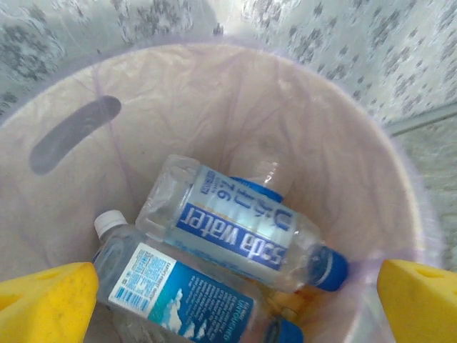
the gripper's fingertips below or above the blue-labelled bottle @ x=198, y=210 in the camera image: below
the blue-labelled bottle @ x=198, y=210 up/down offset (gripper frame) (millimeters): down 27
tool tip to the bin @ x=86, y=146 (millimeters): 213
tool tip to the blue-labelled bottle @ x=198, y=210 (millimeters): 89
